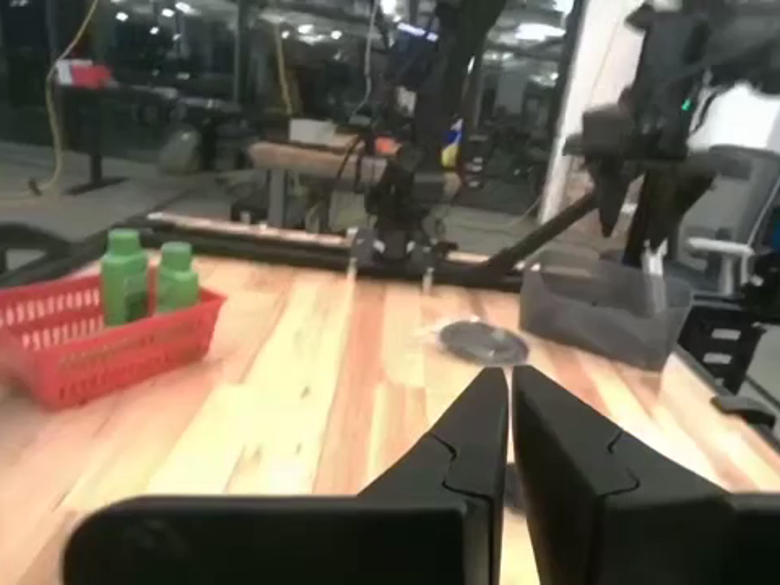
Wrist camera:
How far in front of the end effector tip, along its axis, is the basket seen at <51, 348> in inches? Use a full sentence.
Along where the gripper points, the separation between its tips and the basket seen at <51, 348> is 8.6 inches.
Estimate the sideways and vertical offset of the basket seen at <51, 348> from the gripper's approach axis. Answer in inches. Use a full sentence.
In the gripper frame, pointing the fingers straight at the basket seen at <51, 348> calls for a shift of 11.4 inches to the left and 3.8 inches down.
